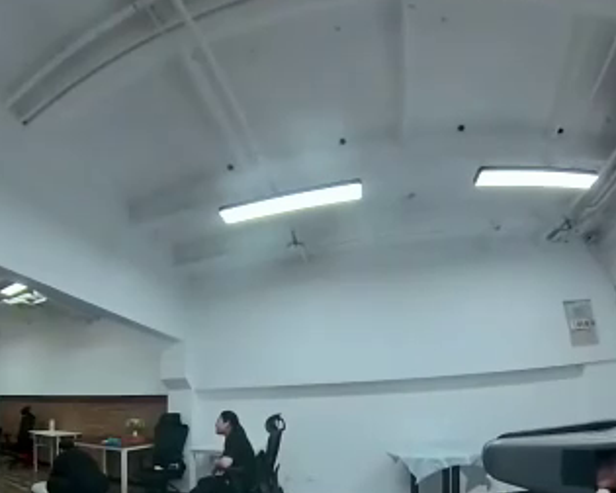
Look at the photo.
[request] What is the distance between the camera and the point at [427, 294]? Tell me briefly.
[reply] Estimated at 11.6 ft.
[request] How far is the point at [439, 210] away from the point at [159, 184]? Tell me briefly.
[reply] roughly 10.4 ft
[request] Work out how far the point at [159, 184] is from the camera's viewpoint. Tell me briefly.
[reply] Somewhere near 10.0 ft.
